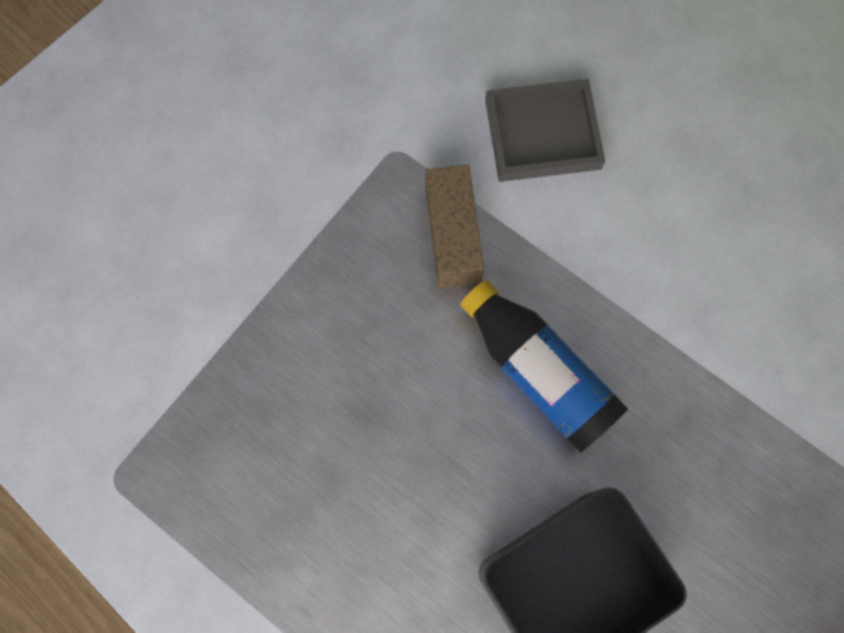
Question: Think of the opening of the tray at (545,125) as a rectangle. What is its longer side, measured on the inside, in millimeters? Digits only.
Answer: 79

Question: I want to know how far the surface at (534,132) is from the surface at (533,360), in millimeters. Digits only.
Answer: 217

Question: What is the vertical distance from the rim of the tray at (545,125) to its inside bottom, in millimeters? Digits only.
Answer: 12

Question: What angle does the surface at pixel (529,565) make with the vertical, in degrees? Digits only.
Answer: 90

